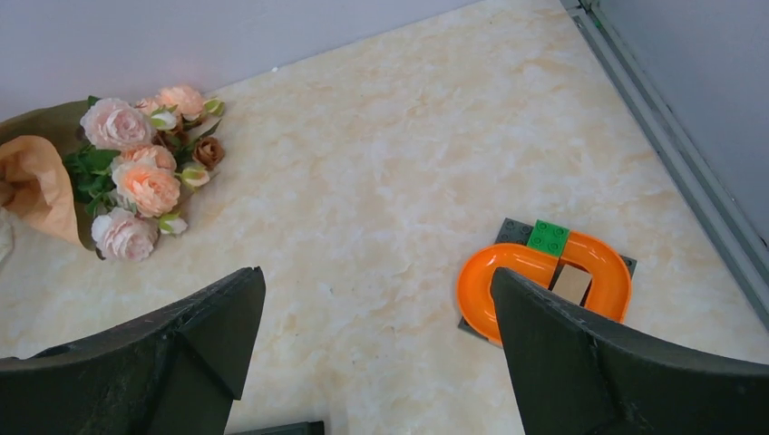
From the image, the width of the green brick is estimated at 1.2 inches.
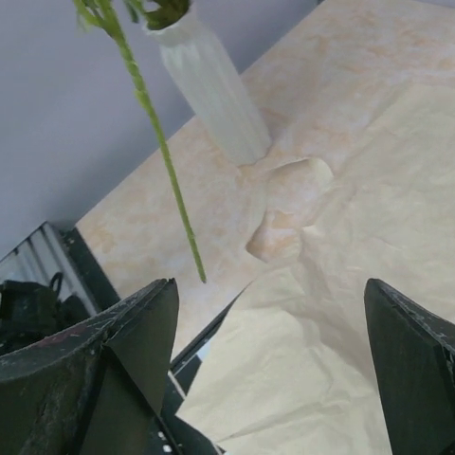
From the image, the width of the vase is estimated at 3.0 inches.
